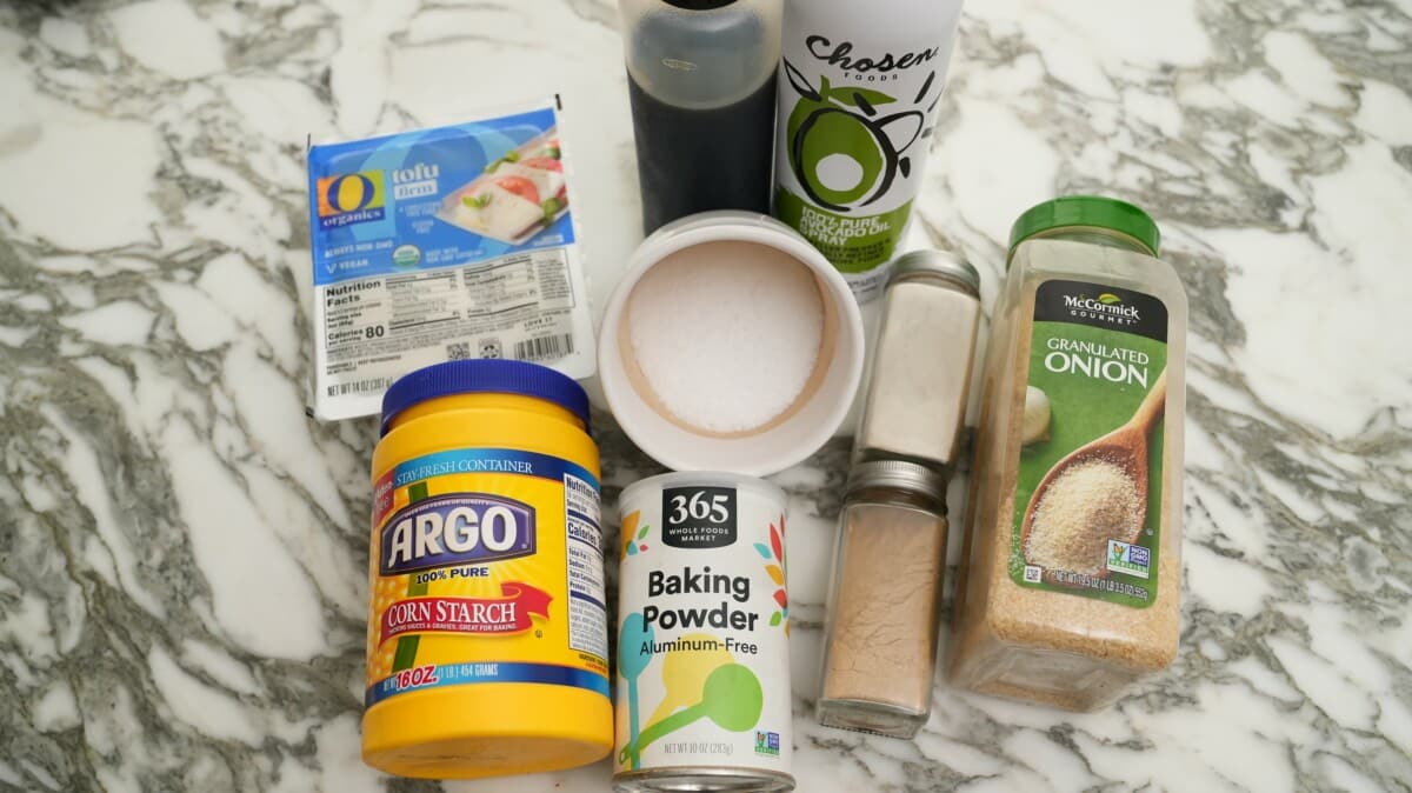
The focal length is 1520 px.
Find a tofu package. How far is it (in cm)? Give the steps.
Pixel: (444, 255)
Endpoints: (317, 344), (567, 171)
Size in the image = sqrt((567 - 317)^2 + (344 - 171)^2) = 304 px
Actual size: about 13.6 cm
Depth = focal length * actual size / size in the image = 1520 * 13.6 / 304 = 68.0 cm
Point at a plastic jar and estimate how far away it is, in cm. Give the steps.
Pixel: (1076, 462)
Endpoints: (1054, 705), (1097, 200)
Size in the image = sqrt((1097 - 1054)^2 + (705 - 200)^2) = 507 px
Actual size: about 19.4 cm
Depth = focal length * actual size / size in the image = 1520 * 19.4 / 507 = 58.2 cm
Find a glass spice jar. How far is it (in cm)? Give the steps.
Pixel: (885, 601)
Endpoints: (871, 731), (899, 462)
Size in the image = sqrt((899 - 871)^2 + (731 - 462)^2) = 270 px
Actual size: about 10.9 cm
Depth = focal length * actual size / size in the image = 1520 * 10.9 / 270 = 61.4 cm
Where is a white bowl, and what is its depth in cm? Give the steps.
Pixel: (771, 433)
Endpoints: (601, 382), (861, 334)
Size in the image = sqrt((861 - 601)^2 + (382 - 334)^2) = 264 px
Actual size: about 10.7 cm
Depth = focal length * actual size / size in the image = 1520 * 10.7 / 264 = 61.6 cm
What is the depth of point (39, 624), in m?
0.65
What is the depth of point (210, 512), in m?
0.67
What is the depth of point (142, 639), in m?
0.65
